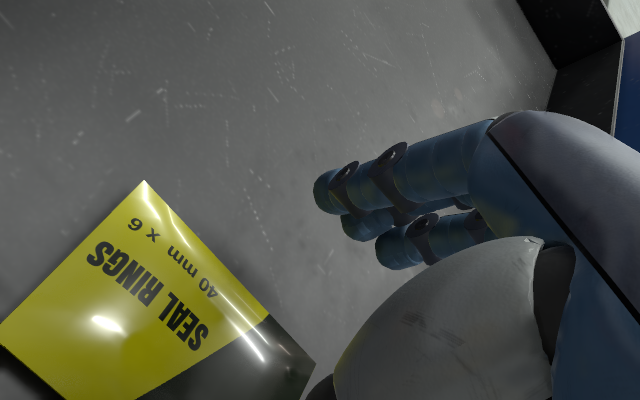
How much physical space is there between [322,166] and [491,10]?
281 millimetres

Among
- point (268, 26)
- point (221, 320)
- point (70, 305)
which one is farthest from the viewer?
point (268, 26)

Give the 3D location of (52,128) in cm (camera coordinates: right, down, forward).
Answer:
(-8.1, -2.2, 18.4)

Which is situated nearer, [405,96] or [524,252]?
[524,252]

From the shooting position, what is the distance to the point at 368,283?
10.50 inches

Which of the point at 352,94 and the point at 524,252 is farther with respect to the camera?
the point at 352,94

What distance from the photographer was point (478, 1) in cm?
46.2

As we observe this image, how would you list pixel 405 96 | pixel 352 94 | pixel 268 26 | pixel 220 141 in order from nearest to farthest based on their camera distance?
1. pixel 220 141
2. pixel 268 26
3. pixel 352 94
4. pixel 405 96

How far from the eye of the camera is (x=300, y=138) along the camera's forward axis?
264 mm

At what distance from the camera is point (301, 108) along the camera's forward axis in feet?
0.89

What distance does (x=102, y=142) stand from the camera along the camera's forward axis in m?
0.19

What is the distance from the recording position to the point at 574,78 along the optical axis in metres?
0.51

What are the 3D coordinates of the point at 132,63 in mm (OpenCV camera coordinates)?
(-66, -48, 212)

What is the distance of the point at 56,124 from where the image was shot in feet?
0.61

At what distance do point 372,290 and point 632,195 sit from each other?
7.66 inches

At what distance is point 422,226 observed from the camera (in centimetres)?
18.2

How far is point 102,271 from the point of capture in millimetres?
167

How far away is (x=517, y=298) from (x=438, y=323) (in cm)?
1.1

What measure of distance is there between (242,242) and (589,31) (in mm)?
422

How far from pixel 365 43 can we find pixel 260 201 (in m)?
0.13

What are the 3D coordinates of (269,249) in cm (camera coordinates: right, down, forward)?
(-1.9, 1.9, 23.1)

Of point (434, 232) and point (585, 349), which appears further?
point (434, 232)
